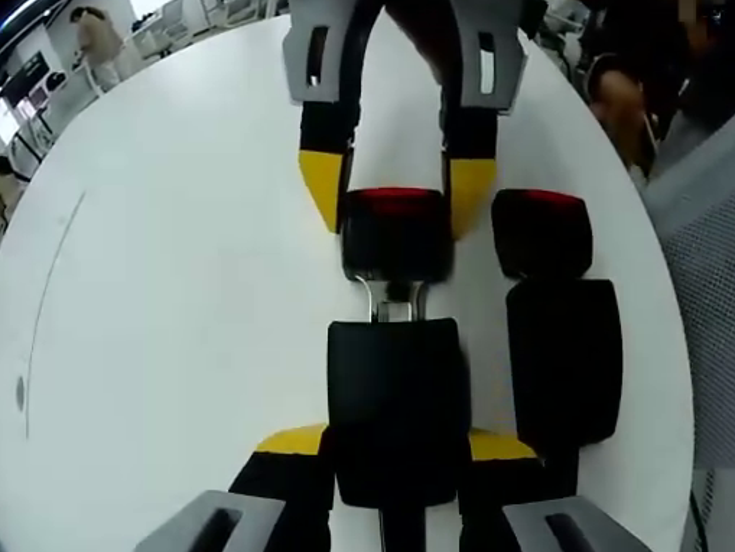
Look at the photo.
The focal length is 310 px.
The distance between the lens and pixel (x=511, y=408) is 4.9 in.
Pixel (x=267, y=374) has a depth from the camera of 5.7 in.
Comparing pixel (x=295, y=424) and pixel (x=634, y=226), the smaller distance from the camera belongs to pixel (x=295, y=424).
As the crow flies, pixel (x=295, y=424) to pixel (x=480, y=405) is 3.5 in.
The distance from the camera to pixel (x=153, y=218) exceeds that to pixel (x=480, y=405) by 2.8 in.
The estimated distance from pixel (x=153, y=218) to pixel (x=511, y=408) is 10.8 in.
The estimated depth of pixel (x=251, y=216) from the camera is 7.3 in.
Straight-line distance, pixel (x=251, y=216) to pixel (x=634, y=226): 10.6 in.
